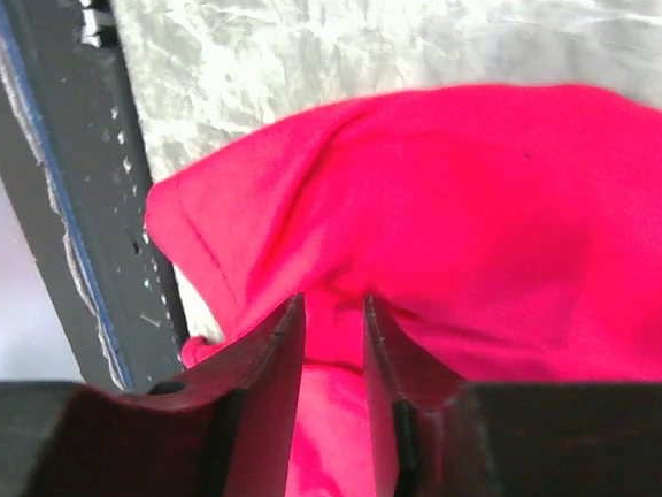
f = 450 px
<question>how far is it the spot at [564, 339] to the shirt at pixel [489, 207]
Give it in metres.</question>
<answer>The 3D distance between the spot at [564, 339] and the shirt at pixel [489, 207] comes to 0.046 metres.</answer>
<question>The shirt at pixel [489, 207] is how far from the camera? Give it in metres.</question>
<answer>In this image, the depth of the shirt at pixel [489, 207] is roughly 0.130 metres.</answer>
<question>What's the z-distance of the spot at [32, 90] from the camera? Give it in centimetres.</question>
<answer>The range from the camera to the spot at [32, 90] is 22.9 centimetres.</answer>
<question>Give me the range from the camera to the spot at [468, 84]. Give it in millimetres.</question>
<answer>From the viewpoint of this photo, the spot at [468, 84] is 130 millimetres away.</answer>
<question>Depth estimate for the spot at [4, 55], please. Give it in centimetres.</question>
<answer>The distance from the camera to the spot at [4, 55] is 22.6 centimetres.</answer>
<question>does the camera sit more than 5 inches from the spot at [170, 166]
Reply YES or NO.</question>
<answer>YES</answer>
